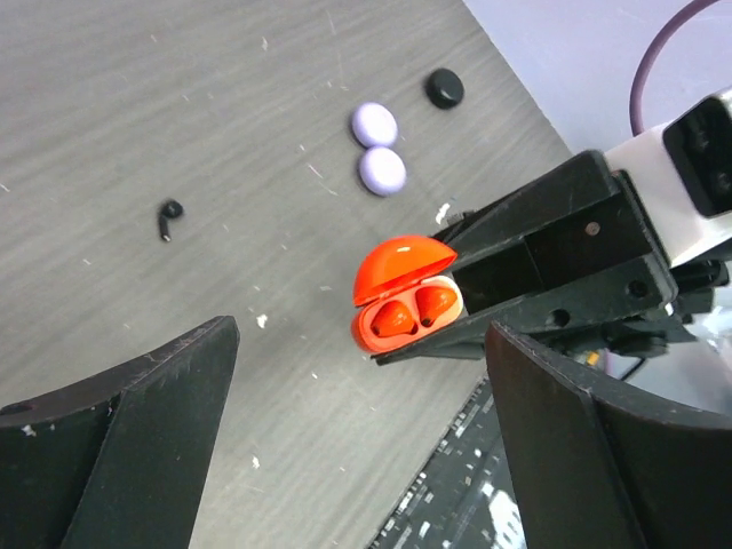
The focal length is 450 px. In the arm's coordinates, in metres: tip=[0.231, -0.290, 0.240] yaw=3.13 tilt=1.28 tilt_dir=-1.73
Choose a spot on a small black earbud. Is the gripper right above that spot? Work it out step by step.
Small black earbud: pixel (169, 216)
Spot straight below the gripper: (224, 390)
Error right in the image ≈ -0.057 m
Error up in the image ≈ 0.125 m
Image right, in the arm's axes = (cos(yaw), sin(yaw)) = (cos(3.13), sin(3.13)) = (-1.000, 0.012)
Image up, in the arm's axes = (-sin(yaw), cos(yaw)) = (-0.012, -1.000)
Move = error right × image right + error up × image up = -0.057 × (-1.000, 0.012) + 0.125 × (-0.012, -1.000) = (0.056, -0.126) m
Target = tip + move = (0.231, -0.290) + (0.056, -0.126) = (0.287, -0.416) m
Distance to move = √(0.056² + (-0.126)²) = 0.138 m
Lined up (within 0.02 m)? 0.138 ≥ 0.02, so no
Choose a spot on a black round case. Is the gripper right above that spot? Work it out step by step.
Black round case: pixel (445, 87)
Spot straight below the gripper: (224, 390)
Error right in the image ≈ 0.202 m
Error up in the image ≈ 0.352 m
Image right, in the arm's axes = (cos(yaw), sin(yaw)) = (cos(3.13), sin(3.13)) = (-1.000, 0.012)
Image up, in the arm's axes = (-sin(yaw), cos(yaw)) = (-0.012, -1.000)
Move = error right × image right + error up × image up = 0.202 × (-1.000, 0.012) + 0.352 × (-0.012, -1.000) = (-0.206, -0.350) m
Target = tip + move = (0.231, -0.290) + (-0.206, -0.350) = (0.025, -0.640) m
Distance to move = √((-0.206)² + (-0.350)²) = 0.406 m
Lined up (within 0.02 m)? 0.406 ≥ 0.02, so no
